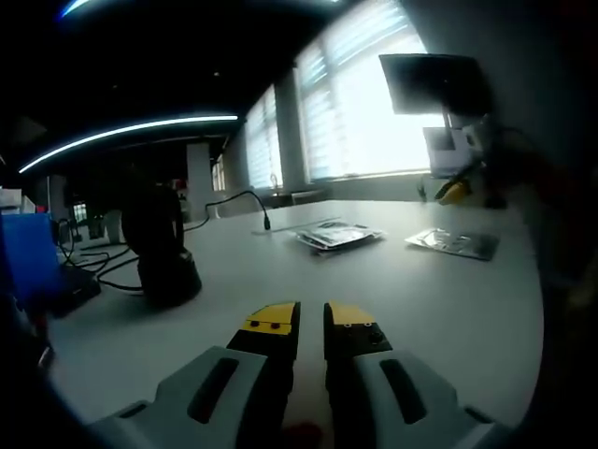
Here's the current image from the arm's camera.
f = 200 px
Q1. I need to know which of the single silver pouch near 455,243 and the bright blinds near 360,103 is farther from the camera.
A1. the bright blinds

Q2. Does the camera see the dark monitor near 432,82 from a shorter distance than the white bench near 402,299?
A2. no

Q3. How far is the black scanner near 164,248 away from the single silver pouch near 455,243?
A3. approximately 433 millimetres

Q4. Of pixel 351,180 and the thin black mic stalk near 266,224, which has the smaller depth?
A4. the thin black mic stalk near 266,224

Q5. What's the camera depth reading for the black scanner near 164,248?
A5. approximately 182 millimetres

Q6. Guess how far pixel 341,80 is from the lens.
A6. approximately 1690 millimetres

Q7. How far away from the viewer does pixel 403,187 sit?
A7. approximately 1364 millimetres

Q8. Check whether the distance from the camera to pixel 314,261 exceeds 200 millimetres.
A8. yes

